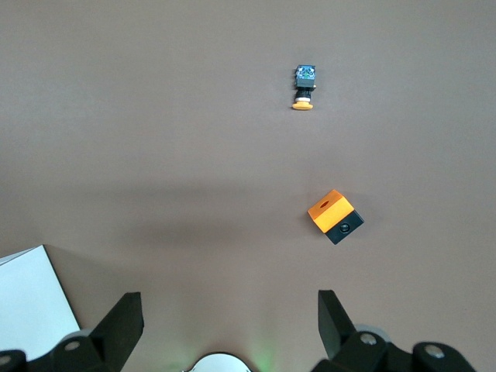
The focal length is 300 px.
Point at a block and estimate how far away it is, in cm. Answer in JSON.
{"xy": [335, 216], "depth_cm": 55.3}
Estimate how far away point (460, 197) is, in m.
0.61
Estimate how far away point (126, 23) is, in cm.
57.5
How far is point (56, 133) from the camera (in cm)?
61.8
